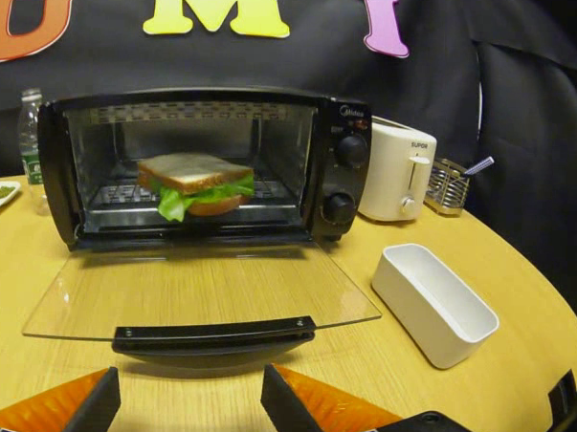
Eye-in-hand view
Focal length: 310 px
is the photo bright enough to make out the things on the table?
yes, it's well lit
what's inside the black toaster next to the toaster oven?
the toaster next to the oven is white, not black, and you can't see inside it from here.
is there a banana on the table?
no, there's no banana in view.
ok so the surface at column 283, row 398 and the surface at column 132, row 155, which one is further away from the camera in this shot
The surface at column 132, row 155
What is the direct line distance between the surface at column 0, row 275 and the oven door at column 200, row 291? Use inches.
Approx. 8.9 in
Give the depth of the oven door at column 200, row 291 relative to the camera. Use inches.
Approx. 10.1 in
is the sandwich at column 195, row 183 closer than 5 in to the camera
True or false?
False
